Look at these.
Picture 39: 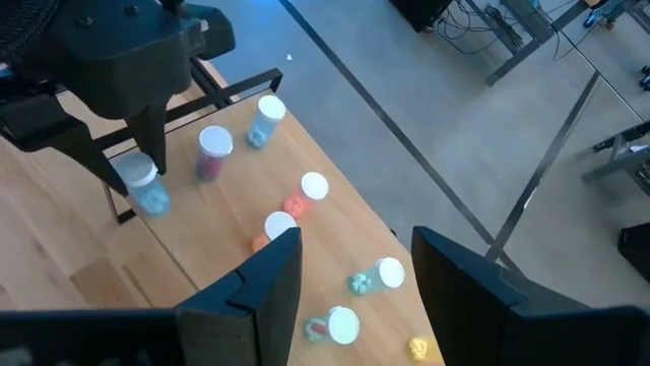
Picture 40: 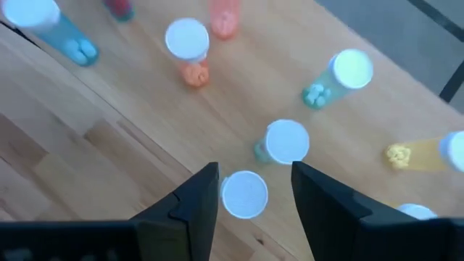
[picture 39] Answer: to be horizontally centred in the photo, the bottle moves right.
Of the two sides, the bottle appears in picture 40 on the right.
